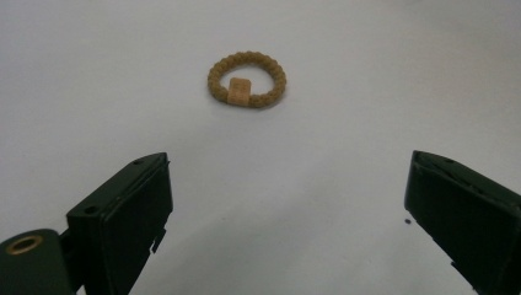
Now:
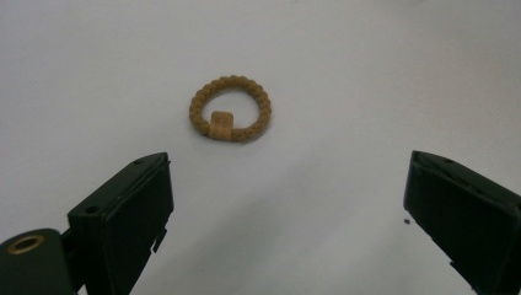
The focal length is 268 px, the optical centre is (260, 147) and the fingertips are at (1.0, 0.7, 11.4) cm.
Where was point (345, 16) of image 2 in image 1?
[352, 9]
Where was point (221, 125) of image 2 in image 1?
[239, 91]
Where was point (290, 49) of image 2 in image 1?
[302, 33]
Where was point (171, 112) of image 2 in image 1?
[189, 82]
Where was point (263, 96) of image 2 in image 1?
[278, 69]
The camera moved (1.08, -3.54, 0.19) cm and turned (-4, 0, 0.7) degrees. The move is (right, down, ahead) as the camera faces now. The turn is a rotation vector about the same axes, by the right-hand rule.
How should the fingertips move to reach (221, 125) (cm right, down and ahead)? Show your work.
Same point in image 1: (239, 91)
Lens distortion: small
Without the rotation = (239, 91) rotated by (4, 0, -0.7) degrees = (238, 71)
Disparity in y = 71 - 125 = -54 px
Pixels from centre = 71 - 147 = -76 px
Depth = (focal length * move down - pixels from centre * move ahead) / disparity = (268 * (-3.54) - (-76) * 0.19) / (-54) = (-948.72 - (-14.44)) / (-54) = -934.28 / (-54) = 17.3 cm
Right of the camera = (x - centre x) * depth / focal length = (221 - 260) * 17.3 / 268 = -2.5 cm
Down from the camera = (y - centre y) * depth / focal length = (125 - 147) * 17.3 / 268 = -1.4 cm
Offset = (right, down, depth) - fingertips = (-2.5, -1.4, 17.3) - (1.0, 0.7, 11.4) = (-3.5, -2.1, 5.9) cm
Would closing now pinch that exact spot? no
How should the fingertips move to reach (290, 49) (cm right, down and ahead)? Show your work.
Same point in image 1: (302, 33)
Lens distortion: small
Without the rotation = (302, 33) rotated by (4, 0, -0.7) degrees = (302, 10)
Disparity in y = 10 - 49 = -39 px
Pixels from centre = 10 - 147 = -137 px
Depth = (focal length * move down - pixels from centre * move ahead) / disparity = (268 * (-3.54) - (-137) * 0.19) / (-39) = (-948.72 - (-26.03)) / (-39) = -922.69 / (-39) = 23.7 cm
Right of the camera = (x - centre x) * depth / focal length = (290 - 260) * 23.7 / 268 = 2.7 cm
Down from the camera = (y - centre y) * depth / focal length = (49 - 147) * 23.7 / 268 = -8.7 cm
Offset = (right, down, depth) - fingertips = (2.7, -8.7, 23.7) - (1.0, 0.7, 11.4) = (1.7, -9.4, 12.3) cm
Would closing now pinch that exact spot? no
